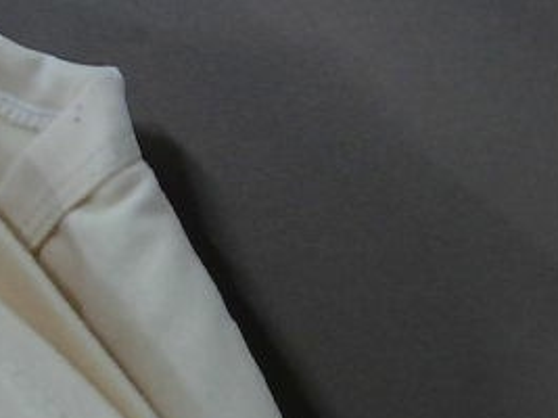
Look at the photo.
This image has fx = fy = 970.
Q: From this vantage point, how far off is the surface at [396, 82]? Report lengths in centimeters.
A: Roughly 20.6 centimeters
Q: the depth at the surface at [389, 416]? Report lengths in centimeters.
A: Roughly 20.7 centimeters
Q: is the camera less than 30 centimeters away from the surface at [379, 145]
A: Yes
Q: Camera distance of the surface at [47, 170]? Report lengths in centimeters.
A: Roughly 19.8 centimeters
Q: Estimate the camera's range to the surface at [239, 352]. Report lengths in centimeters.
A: Roughly 18.3 centimeters
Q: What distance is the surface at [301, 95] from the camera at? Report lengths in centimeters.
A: Roughly 20.9 centimeters
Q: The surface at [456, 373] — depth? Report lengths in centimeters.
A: Roughly 20.5 centimeters
